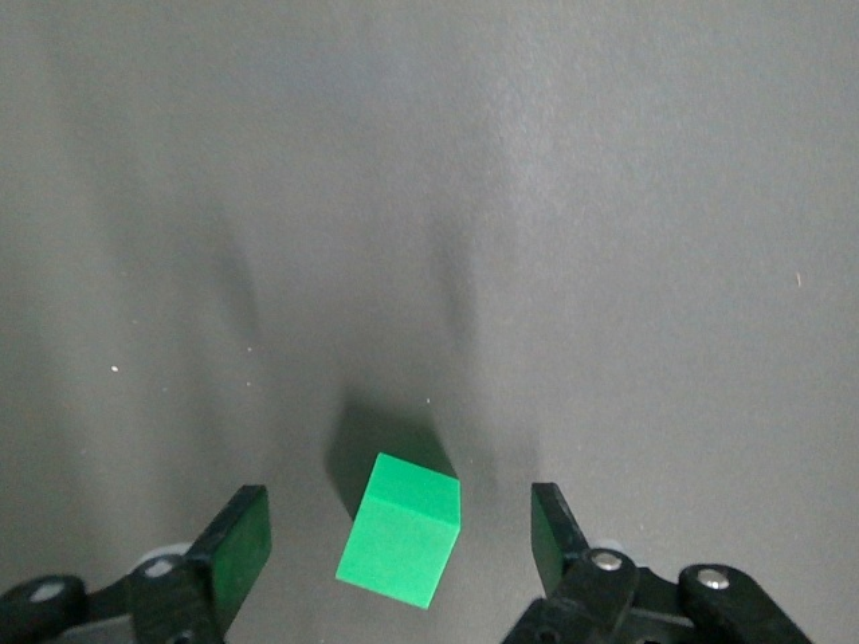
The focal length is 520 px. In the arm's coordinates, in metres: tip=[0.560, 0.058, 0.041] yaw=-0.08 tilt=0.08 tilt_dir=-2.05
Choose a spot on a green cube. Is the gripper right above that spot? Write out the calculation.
Green cube: at (404, 535)
Where the gripper would land: (404, 505)
Offset right in the picture ≈ 0.000 m
Offset up in the picture ≈ -0.010 m
Picture right, in the arm's axes = (cos(yaw), sin(yaw)) = (cos(-0.08), sin(-0.08)) = (0.997, -0.080)
Picture up, in the arm's axes = (-sin(yaw), cos(yaw)) = (0.080, 0.997)
Move = offset right × picture right + offset up × picture up = 0.000 × (0.997, -0.080) + (-0.010) × (0.080, 0.997) = (-0.001, -0.010) m
Target = tip + move = (0.560, 0.058) + (-0.001, -0.010) = (0.559, 0.048) m
Length of the move = √((-0.001)² + (-0.010)²) = 0.010 m
Lined up (within 0.02 m)? 0.010 < 0.02, so yes
